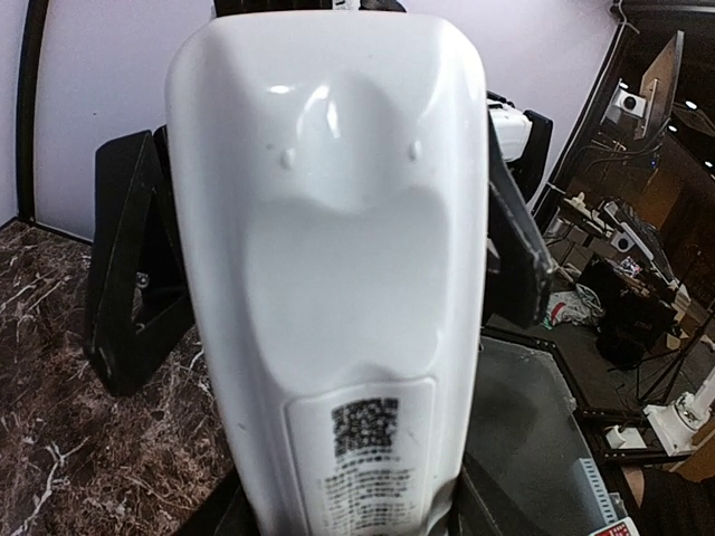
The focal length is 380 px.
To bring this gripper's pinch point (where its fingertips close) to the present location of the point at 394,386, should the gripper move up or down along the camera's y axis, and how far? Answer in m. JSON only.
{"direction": "up", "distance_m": 0.036}

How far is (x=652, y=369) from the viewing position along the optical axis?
98.10 inches

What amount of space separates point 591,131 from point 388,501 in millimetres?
715

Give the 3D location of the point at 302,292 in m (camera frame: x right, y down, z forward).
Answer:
(-0.006, 0.003, 0.051)

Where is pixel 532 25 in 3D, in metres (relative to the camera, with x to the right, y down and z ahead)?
(0.298, -0.395, 0.483)

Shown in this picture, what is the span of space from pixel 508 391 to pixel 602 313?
2.951 meters

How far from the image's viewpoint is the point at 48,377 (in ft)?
1.223

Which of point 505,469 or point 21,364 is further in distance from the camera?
point 505,469

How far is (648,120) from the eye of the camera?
0.486 metres

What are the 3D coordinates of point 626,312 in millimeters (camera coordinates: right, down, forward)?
(2457, 375, 2762)

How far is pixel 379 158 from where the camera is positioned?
0.048 meters

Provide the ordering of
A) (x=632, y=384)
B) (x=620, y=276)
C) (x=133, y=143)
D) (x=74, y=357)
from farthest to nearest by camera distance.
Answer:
1. (x=620, y=276)
2. (x=632, y=384)
3. (x=74, y=357)
4. (x=133, y=143)

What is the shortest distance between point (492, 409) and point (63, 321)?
71.1cm

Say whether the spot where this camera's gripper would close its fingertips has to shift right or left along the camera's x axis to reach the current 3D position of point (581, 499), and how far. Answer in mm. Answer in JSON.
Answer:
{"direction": "right", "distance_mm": 389}

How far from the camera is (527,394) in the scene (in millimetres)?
676

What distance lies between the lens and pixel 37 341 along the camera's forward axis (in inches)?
15.93

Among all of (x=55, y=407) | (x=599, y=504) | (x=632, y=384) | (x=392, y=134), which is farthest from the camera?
(x=632, y=384)

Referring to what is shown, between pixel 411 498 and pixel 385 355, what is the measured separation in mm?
36

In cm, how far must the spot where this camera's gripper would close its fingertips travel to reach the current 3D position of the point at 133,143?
12.4

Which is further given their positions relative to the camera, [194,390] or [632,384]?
[632,384]

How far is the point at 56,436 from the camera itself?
321 millimetres

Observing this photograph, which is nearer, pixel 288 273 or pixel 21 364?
pixel 288 273

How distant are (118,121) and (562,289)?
376.0cm

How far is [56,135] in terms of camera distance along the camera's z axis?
0.578 metres

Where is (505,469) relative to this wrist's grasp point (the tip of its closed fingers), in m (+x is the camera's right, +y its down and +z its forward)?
(0.240, 0.254, 0.410)

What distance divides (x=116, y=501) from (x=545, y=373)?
0.826 meters

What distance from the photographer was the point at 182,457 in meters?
0.376
